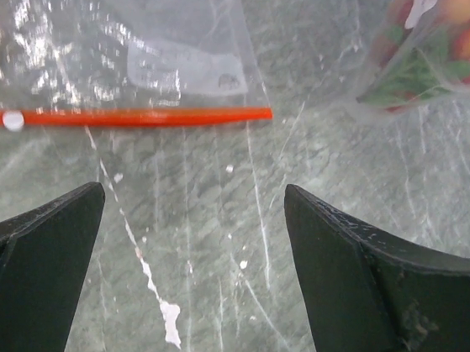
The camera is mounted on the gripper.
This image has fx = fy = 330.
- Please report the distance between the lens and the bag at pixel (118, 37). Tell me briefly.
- That's 351 millimeters.
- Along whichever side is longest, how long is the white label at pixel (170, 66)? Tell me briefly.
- It comes to about 136 millimeters.
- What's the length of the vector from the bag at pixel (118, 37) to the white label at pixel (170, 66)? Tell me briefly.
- Estimated: 63 millimeters.
